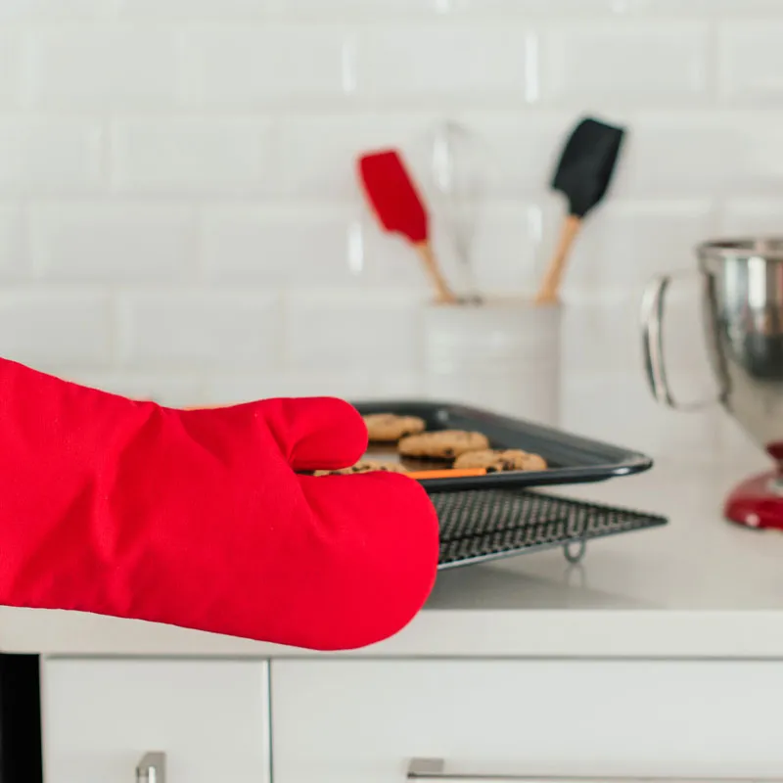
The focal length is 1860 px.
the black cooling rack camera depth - 1.3 m
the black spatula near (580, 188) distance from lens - 1.6 m
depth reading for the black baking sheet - 1.4 m
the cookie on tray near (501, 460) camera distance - 1.3 m
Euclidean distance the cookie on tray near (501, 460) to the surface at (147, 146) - 0.5 m
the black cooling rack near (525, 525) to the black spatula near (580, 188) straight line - 0.4 m
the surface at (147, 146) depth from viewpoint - 1.7 m
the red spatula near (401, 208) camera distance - 1.6 m
